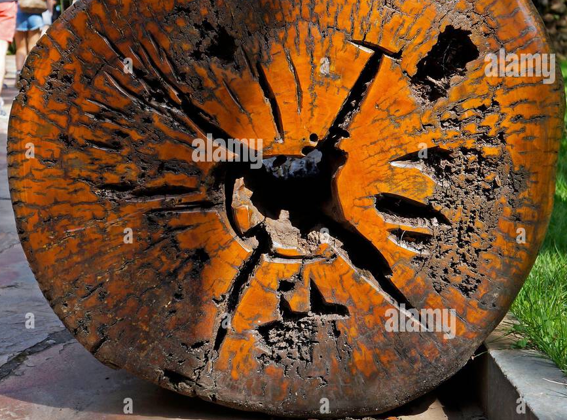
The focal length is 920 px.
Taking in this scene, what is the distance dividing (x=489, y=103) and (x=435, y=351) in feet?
2.12

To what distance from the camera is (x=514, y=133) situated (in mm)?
2330

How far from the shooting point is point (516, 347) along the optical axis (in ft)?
8.62

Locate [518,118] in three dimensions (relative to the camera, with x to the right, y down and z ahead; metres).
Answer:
(0.58, -0.23, 2.32)

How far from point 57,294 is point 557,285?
5.53 feet

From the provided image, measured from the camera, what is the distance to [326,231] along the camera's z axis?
7.87 feet

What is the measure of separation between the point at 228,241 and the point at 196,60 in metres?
0.47

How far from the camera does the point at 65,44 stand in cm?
225

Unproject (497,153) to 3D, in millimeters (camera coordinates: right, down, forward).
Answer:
(537, -143, 2339)

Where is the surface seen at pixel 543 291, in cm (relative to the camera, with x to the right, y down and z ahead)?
(84, 26, 305)

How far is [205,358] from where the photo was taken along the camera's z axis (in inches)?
93.8

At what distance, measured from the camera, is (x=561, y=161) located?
17.8 feet

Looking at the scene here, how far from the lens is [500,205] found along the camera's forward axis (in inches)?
92.9

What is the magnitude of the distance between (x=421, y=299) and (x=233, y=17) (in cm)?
86

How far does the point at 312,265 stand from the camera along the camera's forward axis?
7.76ft

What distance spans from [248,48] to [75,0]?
526 millimetres

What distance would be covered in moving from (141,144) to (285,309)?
0.56m

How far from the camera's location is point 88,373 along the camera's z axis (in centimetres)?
278
